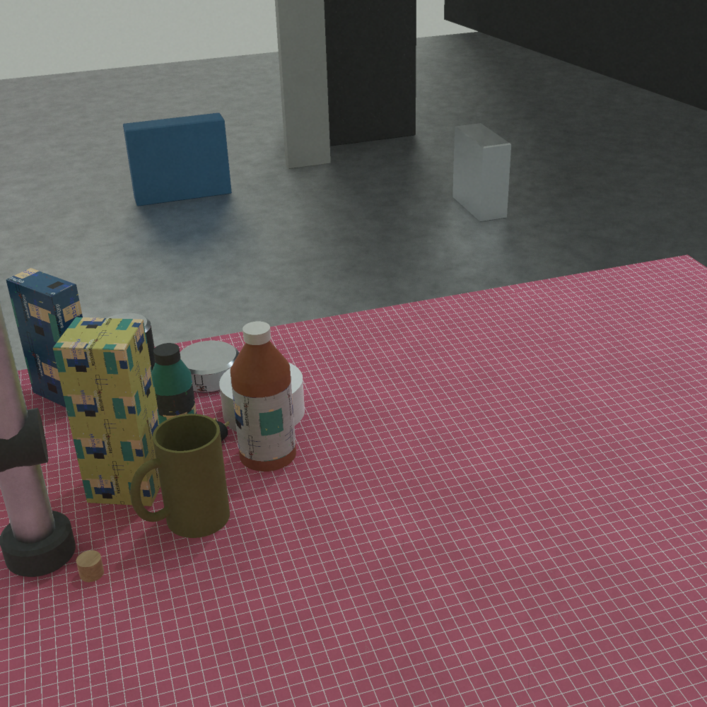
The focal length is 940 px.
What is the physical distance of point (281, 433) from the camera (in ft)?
3.519

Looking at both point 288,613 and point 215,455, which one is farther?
point 215,455

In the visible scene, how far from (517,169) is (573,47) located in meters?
1.673

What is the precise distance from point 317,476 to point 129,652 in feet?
0.988

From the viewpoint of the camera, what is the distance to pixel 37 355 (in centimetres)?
120.0

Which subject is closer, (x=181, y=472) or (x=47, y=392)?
(x=181, y=472)

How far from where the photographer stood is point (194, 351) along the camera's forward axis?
1.264m

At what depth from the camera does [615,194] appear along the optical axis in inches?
135.49

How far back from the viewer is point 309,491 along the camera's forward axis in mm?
1059

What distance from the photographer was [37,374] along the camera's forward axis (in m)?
1.221

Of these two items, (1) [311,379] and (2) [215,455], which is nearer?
(2) [215,455]

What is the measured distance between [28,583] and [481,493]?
0.485 m

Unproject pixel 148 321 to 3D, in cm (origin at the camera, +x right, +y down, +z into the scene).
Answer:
(-25.2, -4.0, 116.1)

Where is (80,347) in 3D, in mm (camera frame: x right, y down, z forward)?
(-273, -6, 946)

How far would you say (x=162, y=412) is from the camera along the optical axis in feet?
3.672

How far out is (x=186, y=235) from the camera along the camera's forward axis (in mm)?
3222

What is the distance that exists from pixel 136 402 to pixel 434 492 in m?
0.340
